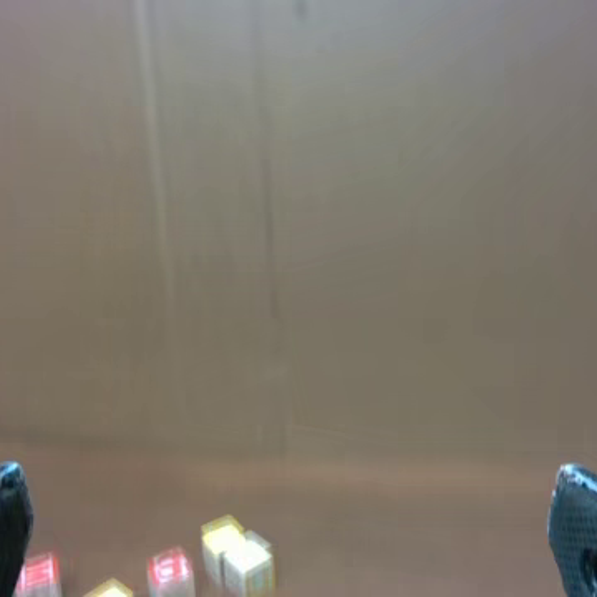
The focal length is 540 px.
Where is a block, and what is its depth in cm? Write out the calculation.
Location: (168, 566)
Opposite edges: (148, 572), (191, 572)
Apparent size = 191 - 148 = 43 px
Actual size ≈ 3.4 cm
Depth = focal length × actual size / apparent size = 540 × 3.4 / 43 = 42.7 cm
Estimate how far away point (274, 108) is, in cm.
60.7
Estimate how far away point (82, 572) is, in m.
0.48
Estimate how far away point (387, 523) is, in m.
0.51
